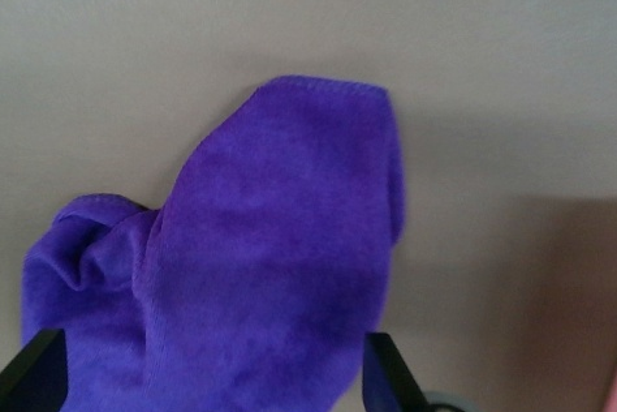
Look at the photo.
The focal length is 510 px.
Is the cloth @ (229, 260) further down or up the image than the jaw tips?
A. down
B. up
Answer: B.
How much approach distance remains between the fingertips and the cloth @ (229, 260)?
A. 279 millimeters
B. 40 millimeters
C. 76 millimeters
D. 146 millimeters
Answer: C.
